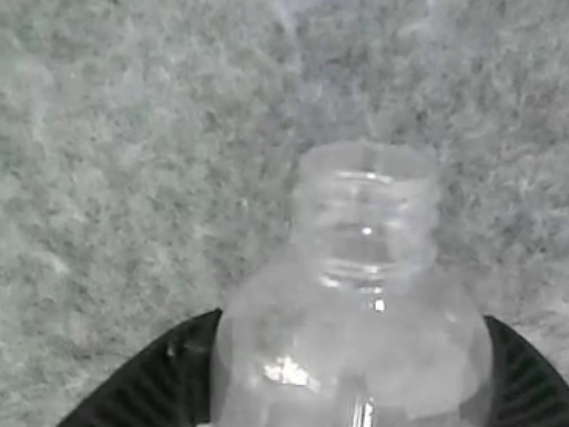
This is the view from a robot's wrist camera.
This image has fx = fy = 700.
Prompt: how far away is the spot at (287, 268) from the camera in this shot
a. 27.6 centimeters
b. 60.6 centimeters
c. 12.6 centimeters
d. 133.1 centimeters
Response: c

Prompt: If I'm looking through this camera, how far away is the spot at (376, 150)?
a. 21.8 centimeters
b. 12.7 centimeters
c. 37.4 centimeters
Response: b

Prompt: I'd like the distance from the camera to the spot at (223, 232).
a. 23.7 centimeters
b. 13.2 centimeters
Response: b

Prompt: What is the depth value of the spot at (413, 261)?
a. 29.7 centimeters
b. 19.2 centimeters
c. 12.5 centimeters
d. 45.8 centimeters
Response: c

